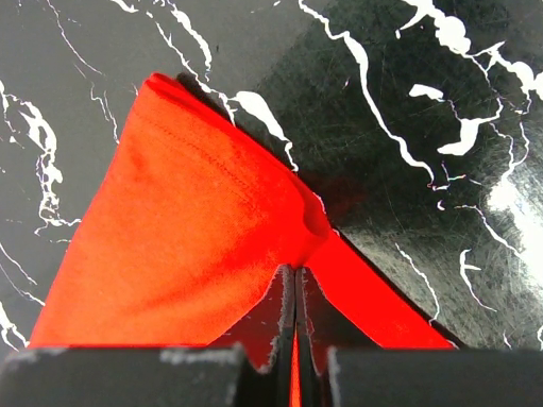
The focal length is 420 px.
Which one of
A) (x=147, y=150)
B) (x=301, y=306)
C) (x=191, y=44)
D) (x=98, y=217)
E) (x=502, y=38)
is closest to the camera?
(x=301, y=306)

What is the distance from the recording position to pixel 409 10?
0.138 metres

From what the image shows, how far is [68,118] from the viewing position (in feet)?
0.697

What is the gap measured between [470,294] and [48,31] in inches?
8.63

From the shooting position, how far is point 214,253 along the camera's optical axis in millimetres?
194

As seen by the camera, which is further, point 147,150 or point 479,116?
point 147,150

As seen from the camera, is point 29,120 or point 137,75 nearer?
point 137,75

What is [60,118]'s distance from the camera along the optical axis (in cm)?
21.5

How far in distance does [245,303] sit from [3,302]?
18.5 centimetres

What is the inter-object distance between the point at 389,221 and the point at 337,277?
33 mm

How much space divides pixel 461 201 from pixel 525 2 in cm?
6.6

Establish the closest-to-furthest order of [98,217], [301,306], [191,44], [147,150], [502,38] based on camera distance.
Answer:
[301,306], [502,38], [191,44], [147,150], [98,217]

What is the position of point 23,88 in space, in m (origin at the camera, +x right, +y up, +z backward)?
(-0.124, 0.058, -0.219)

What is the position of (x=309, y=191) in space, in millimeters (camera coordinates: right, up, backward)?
(16, 5, -170)

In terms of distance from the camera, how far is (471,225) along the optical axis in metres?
0.148

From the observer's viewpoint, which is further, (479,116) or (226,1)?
(226,1)

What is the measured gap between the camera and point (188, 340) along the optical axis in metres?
0.218

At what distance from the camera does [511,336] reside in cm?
15.2

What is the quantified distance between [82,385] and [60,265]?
0.788ft

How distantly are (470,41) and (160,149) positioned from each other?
13.1 cm

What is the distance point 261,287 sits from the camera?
0.188m

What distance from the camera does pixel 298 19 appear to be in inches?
6.08

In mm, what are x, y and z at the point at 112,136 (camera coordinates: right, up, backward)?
(-76, 32, -205)
